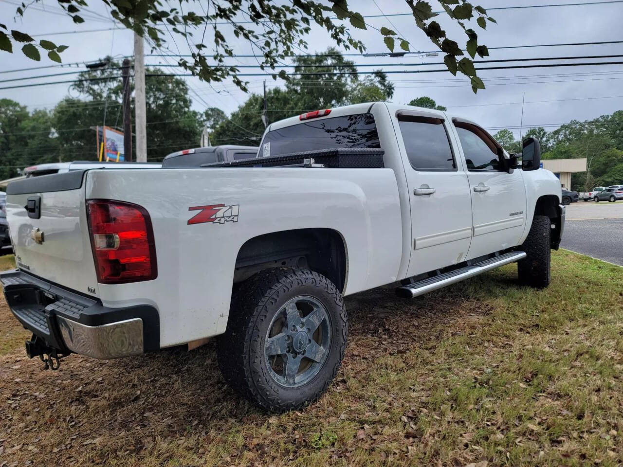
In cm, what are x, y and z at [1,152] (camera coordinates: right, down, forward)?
(-4115, -1075, 5322)

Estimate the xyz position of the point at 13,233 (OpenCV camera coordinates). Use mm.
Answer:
(-2076, -2, 2795)

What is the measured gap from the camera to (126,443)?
2.24 m

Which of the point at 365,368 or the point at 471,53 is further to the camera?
the point at 365,368

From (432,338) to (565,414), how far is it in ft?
4.21

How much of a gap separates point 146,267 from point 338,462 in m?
1.37

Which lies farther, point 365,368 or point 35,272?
point 365,368

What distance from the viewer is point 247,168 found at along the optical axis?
7.34ft

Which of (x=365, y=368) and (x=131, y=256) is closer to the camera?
(x=131, y=256)

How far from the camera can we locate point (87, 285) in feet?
6.39

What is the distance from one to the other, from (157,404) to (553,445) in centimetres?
237

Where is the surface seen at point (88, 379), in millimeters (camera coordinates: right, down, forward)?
(-1712, 1122, 3078)

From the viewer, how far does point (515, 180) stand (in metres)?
4.43

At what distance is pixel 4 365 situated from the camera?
11.1 feet

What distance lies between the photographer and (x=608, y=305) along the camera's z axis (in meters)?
4.15

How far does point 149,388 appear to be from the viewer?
2891 millimetres

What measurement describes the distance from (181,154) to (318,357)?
7261 millimetres

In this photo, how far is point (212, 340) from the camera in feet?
8.04

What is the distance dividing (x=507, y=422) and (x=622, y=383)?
0.98 m

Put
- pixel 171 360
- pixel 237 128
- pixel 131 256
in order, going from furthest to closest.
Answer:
pixel 237 128 > pixel 171 360 > pixel 131 256

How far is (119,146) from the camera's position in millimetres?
21594

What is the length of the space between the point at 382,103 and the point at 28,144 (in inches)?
2476

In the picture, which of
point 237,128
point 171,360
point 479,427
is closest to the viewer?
point 479,427
